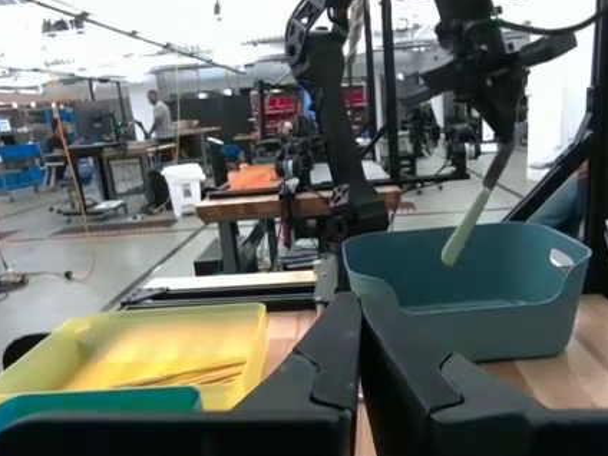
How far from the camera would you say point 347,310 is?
0.093m

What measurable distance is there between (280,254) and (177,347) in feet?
8.123

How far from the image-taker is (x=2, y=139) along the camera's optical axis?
5.699 meters

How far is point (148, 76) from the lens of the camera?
5488 millimetres

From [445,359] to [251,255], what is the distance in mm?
2377

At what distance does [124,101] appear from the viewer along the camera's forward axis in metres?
5.522

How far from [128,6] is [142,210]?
7.576 ft

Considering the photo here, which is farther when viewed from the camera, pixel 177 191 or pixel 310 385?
pixel 177 191

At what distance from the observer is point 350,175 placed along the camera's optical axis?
27.23 inches

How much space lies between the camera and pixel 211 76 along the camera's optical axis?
18.099ft

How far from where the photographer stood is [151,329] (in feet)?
2.108

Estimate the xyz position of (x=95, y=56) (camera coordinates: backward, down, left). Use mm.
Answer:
(-5319, -1933, 2354)

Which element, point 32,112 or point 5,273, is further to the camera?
point 32,112

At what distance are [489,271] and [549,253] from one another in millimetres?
92

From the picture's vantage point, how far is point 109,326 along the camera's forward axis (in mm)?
639

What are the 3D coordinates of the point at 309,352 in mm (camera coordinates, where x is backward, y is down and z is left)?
(-73, 20, -1)

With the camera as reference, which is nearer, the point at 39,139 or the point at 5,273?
the point at 5,273

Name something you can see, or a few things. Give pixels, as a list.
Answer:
- utensil [476, 205]
